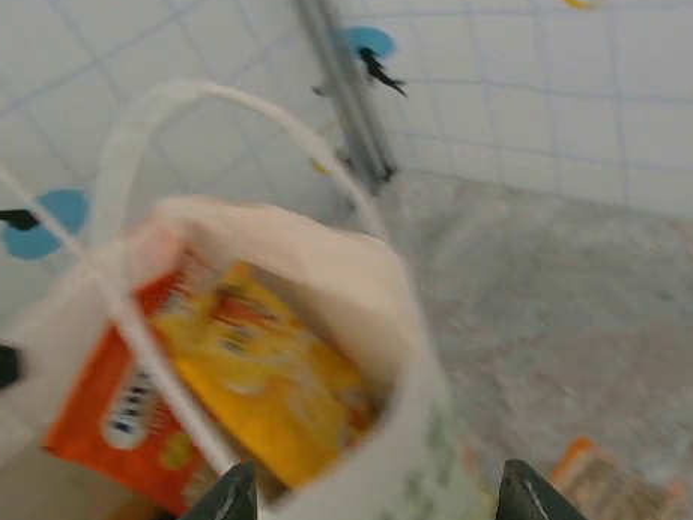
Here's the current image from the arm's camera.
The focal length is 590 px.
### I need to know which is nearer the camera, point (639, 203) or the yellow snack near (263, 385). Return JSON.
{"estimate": "yellow snack near (263, 385)"}

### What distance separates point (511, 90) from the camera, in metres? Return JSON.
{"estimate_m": 0.592}

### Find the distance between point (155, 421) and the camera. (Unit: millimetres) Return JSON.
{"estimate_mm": 243}

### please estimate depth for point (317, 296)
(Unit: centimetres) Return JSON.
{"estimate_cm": 30.1}

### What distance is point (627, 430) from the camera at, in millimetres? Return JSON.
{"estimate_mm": 395}

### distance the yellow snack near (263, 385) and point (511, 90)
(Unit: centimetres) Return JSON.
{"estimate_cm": 47.0}

